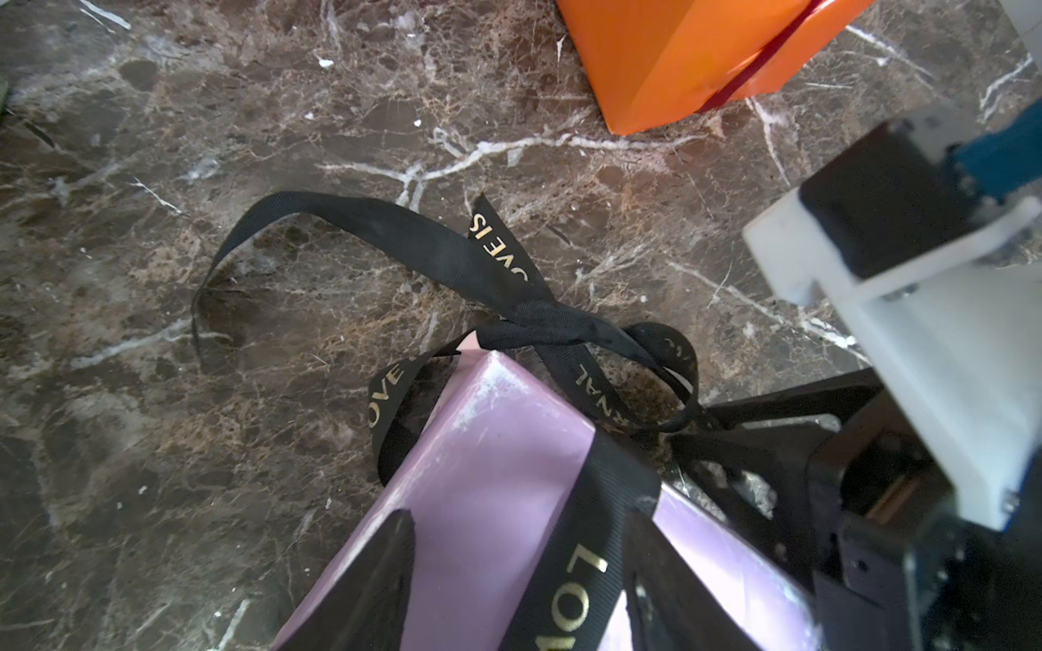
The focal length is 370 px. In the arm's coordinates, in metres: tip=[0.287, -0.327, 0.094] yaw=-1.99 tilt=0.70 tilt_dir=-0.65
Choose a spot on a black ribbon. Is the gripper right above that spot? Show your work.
Black ribbon: at (451, 248)
Going straight down, the gripper lands at: (512, 524)
Error right in the image ≈ -0.019 m
Error up in the image ≈ 0.103 m
Image right, in the arm's axes = (cos(yaw), sin(yaw)) = (cos(-1.99), sin(-1.99)) = (-0.407, -0.913)
Image up, in the arm's axes = (-sin(yaw), cos(yaw)) = (0.913, -0.407)
Move = error right × image right + error up × image up = -0.019 × (-0.407, -0.913) + 0.103 × (0.913, -0.407) = (0.102, -0.025) m
Goal = tip + move = (0.287, -0.327) + (0.102, -0.025) = (0.389, -0.352) m
Distance to move = √(0.102² + (-0.025)²) = 0.105 m
Lined up (within 0.02 m)? 0.105 ≥ 0.02, so no
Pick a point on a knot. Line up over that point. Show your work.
Knot: at (541, 330)
Going straight down, the gripper lands at: (512, 524)
Error right in the image ≈ 0.027 m
Error up in the image ≈ 0.065 m
Image right, in the arm's axes = (cos(yaw), sin(yaw)) = (cos(-1.99), sin(-1.99)) = (-0.407, -0.913)
Image up, in the arm's axes = (-sin(yaw), cos(yaw)) = (0.913, -0.407)
Move = error right × image right + error up × image up = 0.027 × (-0.407, -0.913) + 0.065 × (0.913, -0.407) = (0.048, -0.051) m
Goal = tip + move = (0.287, -0.327) + (0.048, -0.051) = (0.335, -0.378) m
Distance to move = √(0.048² + (-0.051)²) = 0.070 m
Lined up to begin with (within 0.02 m)? 0.070 ≥ 0.02, so no
